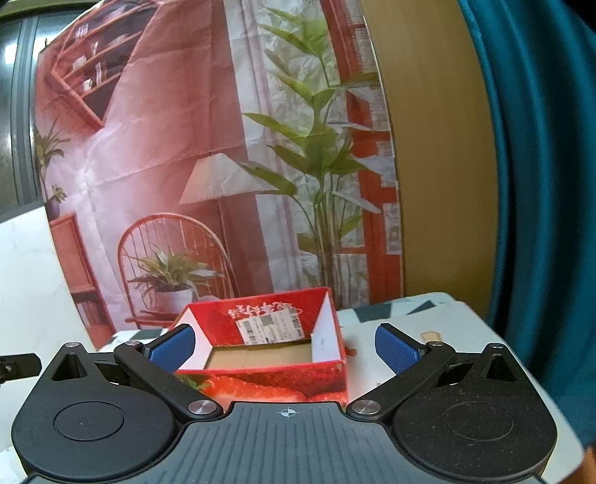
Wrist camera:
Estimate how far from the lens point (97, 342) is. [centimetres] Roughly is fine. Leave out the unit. 96
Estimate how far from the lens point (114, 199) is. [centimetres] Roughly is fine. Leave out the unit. 76
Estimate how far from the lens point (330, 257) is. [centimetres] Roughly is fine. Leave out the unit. 79
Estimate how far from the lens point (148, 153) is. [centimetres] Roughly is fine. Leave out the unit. 71
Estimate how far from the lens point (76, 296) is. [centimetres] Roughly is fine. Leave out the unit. 89
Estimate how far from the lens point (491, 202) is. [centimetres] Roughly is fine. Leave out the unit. 55
